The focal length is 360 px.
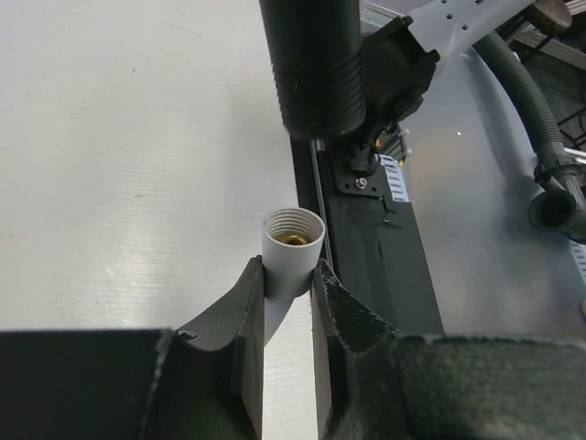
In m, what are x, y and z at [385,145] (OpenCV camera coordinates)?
(0.131, -0.116, 0.519)

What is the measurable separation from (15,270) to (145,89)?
0.226 meters

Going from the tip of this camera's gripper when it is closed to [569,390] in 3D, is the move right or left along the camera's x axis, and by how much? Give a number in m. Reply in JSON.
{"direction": "right", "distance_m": 0.026}

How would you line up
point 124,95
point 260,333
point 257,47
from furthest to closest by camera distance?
point 257,47 > point 124,95 > point 260,333

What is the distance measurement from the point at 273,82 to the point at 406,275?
1.000ft

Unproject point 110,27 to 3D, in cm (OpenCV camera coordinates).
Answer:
(-21.2, -22.8, 40.8)

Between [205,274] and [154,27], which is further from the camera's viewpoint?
[154,27]

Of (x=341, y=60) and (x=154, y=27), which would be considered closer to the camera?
(x=341, y=60)

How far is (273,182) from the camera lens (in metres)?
0.414

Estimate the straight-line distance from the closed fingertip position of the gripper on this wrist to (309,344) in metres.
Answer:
0.226

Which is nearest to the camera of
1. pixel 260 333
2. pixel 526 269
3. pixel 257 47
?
pixel 260 333

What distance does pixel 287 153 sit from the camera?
0.441 m

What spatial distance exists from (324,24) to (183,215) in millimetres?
305

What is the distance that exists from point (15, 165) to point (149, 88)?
0.514 ft

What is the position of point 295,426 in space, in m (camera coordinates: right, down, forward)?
(0.000, 0.177, 0.315)

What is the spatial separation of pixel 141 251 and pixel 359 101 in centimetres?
28.6

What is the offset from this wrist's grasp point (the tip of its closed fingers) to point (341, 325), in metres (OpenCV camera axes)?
(0.012, 0.005, -0.069)

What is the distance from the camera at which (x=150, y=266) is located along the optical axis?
1.048ft

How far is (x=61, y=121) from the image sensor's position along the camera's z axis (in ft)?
1.113

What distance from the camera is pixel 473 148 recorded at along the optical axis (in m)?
0.612

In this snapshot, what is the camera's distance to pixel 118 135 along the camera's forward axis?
35.9 centimetres

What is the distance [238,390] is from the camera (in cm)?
7.1

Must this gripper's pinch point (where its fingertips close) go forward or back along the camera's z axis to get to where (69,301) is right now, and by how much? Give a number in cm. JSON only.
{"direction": "forward", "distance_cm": 13.2}

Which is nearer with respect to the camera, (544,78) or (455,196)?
(455,196)

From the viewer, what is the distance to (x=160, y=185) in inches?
13.99

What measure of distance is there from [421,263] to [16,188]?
427 mm

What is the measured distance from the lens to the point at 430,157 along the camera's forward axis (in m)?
0.554
